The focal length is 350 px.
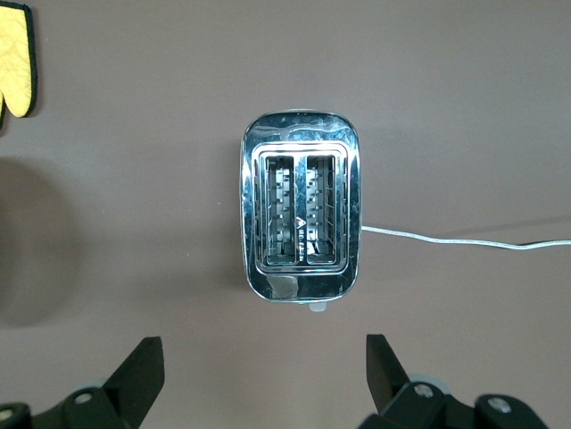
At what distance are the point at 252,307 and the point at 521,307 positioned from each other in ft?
1.648

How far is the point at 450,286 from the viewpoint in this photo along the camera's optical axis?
2.084ft

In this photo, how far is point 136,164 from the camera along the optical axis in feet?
1.987

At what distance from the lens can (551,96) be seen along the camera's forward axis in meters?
0.598

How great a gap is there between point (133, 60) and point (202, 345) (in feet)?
1.713

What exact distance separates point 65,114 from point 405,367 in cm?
76.9

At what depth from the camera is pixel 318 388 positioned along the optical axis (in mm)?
656

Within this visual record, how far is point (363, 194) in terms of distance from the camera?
61.5 cm

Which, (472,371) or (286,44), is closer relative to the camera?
(286,44)

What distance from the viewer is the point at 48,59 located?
584 millimetres

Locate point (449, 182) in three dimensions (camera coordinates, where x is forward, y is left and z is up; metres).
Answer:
(0.614, -0.288, 0.059)

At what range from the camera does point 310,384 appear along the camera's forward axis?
655 mm

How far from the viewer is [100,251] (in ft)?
2.039

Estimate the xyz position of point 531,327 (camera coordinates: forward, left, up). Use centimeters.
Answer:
(64.5, -46.0, -21.0)

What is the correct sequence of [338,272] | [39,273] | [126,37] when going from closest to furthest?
[338,272] → [126,37] → [39,273]

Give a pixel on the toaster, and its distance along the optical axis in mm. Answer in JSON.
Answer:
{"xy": [302, 211], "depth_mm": 441}

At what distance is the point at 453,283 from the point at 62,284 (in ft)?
2.362

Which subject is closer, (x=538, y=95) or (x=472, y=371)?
(x=538, y=95)
